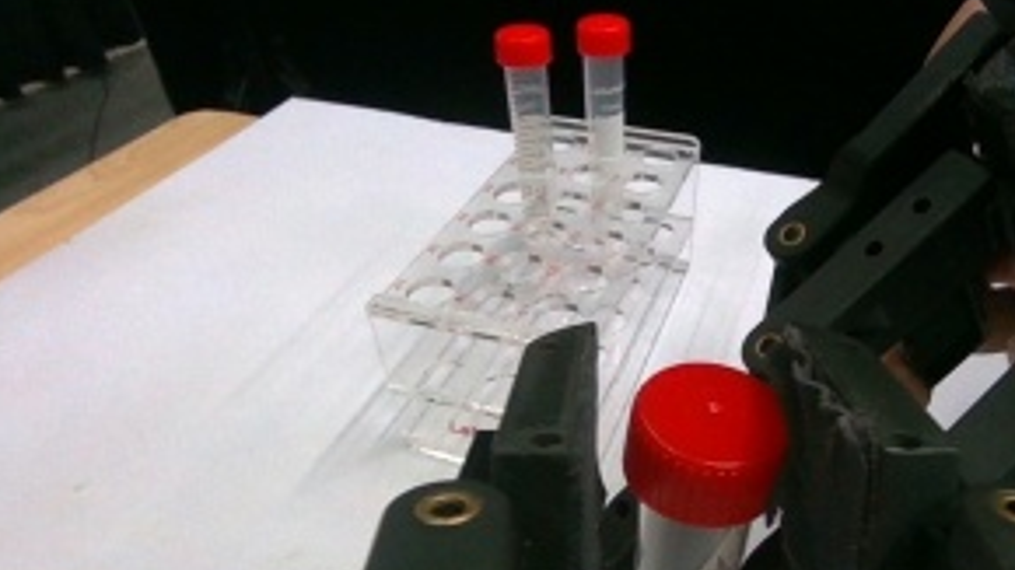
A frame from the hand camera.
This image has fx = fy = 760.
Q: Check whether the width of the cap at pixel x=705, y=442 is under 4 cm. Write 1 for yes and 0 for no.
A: 1
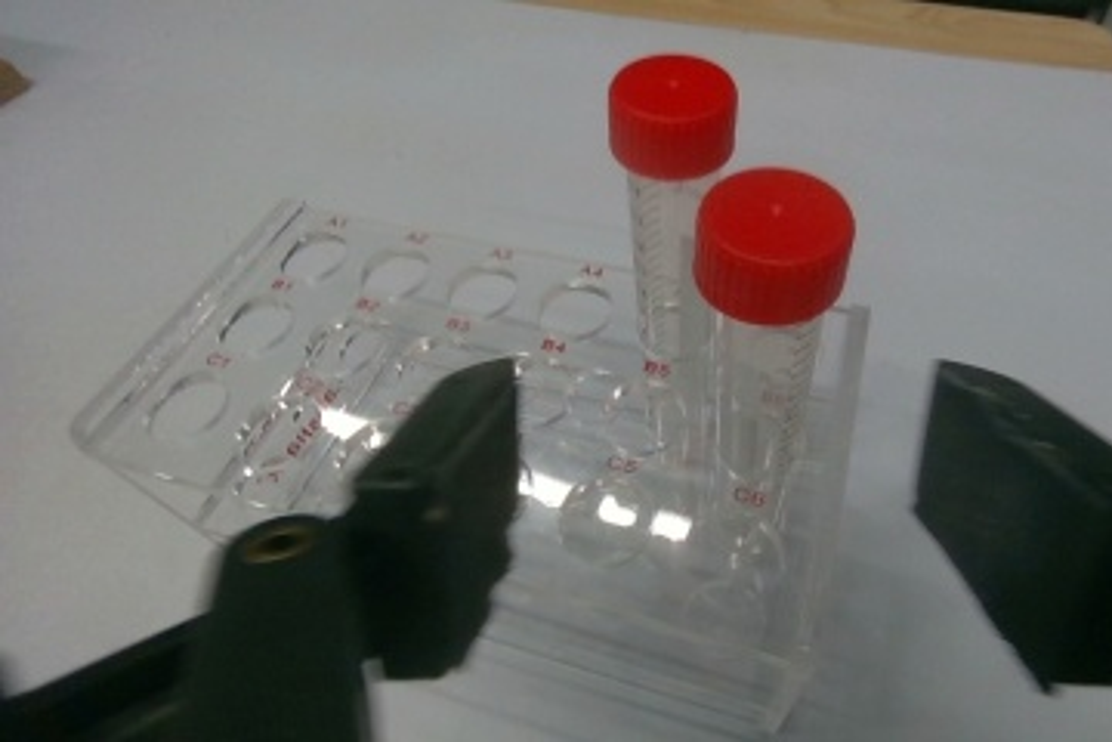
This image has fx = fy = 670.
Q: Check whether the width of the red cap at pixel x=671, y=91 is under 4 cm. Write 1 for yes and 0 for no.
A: 1
